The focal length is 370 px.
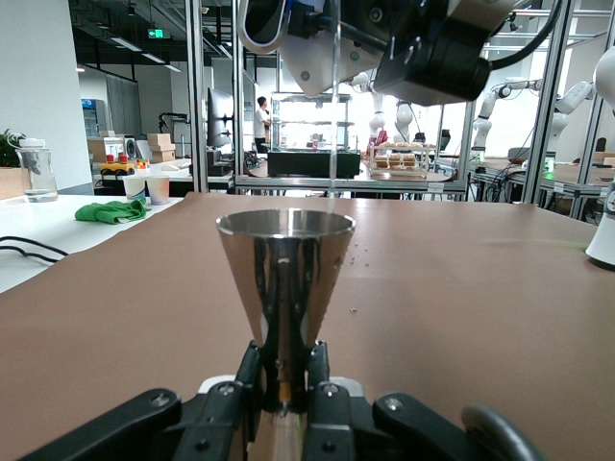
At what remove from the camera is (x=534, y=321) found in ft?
1.516

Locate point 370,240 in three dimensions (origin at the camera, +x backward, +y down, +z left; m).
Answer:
(-0.800, 0.013, -0.129)

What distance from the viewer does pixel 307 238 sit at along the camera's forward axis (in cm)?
10.9

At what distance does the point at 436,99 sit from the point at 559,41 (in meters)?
1.284

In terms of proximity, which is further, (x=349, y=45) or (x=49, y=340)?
(x=49, y=340)

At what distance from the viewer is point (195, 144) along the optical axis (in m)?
1.259

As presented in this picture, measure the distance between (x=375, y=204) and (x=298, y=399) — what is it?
1122 millimetres

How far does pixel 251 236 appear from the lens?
10.9 cm

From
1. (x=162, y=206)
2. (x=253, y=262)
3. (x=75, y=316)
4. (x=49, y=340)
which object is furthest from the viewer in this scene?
(x=162, y=206)

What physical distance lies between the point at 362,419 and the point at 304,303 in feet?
0.128

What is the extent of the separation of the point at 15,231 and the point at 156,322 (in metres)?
0.638

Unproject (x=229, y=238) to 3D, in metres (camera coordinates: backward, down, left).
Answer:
(-0.114, 0.001, 0.025)

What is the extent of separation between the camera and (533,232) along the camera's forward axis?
0.900m

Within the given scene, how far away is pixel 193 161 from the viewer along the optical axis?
1.283 metres

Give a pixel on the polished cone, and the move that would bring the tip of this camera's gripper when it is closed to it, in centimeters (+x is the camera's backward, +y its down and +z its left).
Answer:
(286, 279), offset (5.1, -4.9, -0.3)

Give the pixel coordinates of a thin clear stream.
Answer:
[333, 95]

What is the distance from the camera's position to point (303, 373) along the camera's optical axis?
0.134 metres

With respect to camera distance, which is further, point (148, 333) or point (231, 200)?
point (231, 200)

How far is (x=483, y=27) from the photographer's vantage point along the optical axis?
8.54 inches
